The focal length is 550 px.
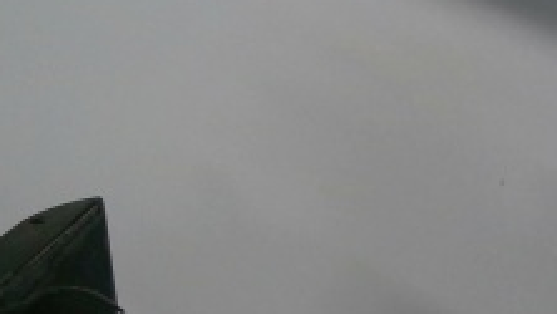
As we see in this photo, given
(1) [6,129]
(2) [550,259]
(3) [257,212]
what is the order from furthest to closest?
(1) [6,129] > (3) [257,212] > (2) [550,259]

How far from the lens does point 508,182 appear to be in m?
0.157

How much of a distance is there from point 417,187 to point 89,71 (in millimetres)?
124

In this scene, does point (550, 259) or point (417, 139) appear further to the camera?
point (417, 139)

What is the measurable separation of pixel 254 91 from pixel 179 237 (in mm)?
56

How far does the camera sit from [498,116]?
16.9cm

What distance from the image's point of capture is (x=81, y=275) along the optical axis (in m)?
0.082

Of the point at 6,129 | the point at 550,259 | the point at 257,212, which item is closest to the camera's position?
the point at 550,259

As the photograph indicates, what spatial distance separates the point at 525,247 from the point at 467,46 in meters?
0.075

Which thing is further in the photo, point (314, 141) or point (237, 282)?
point (314, 141)

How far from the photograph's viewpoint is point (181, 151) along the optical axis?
0.179m

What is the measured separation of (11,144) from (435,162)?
0.140m

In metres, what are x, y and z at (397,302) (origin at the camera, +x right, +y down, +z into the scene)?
(0.032, 0.039, 0.143)

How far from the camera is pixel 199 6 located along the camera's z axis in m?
0.214

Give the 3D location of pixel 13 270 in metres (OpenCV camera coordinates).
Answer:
(-0.033, 0.014, 0.070)

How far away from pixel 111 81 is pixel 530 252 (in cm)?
14.9

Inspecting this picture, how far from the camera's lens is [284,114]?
18.1 cm

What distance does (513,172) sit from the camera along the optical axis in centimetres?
15.8

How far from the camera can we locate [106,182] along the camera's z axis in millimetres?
177

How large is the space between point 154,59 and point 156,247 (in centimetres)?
7.4

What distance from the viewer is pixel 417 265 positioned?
148 mm

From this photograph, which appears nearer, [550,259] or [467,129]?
[550,259]

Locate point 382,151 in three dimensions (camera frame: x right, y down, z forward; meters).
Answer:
(0.033, -0.001, 0.169)
